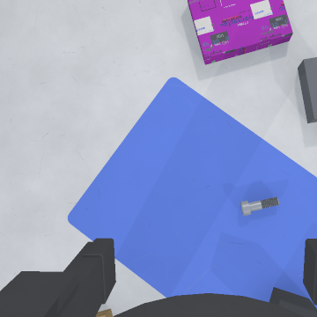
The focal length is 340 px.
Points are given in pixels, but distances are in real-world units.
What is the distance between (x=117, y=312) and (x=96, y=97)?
0.950 ft

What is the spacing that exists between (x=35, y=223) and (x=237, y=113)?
1.025ft

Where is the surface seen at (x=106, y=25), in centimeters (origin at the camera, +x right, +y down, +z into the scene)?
(-7.0, -18.5, 48.4)

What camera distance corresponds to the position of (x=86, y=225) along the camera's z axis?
1.545ft

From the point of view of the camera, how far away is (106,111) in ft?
1.563

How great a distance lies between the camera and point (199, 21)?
434 millimetres

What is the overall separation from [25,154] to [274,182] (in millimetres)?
340

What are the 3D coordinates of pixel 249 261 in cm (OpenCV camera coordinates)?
(11.9, 13.5, 42.8)

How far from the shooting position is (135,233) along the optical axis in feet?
1.502

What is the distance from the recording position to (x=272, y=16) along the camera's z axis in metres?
0.417

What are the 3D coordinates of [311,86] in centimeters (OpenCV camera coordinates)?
(18.9, -8.9, 39.6)

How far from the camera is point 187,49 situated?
46.2cm

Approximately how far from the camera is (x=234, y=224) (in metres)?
0.435

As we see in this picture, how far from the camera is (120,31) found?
480 mm

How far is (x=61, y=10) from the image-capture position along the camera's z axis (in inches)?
19.60
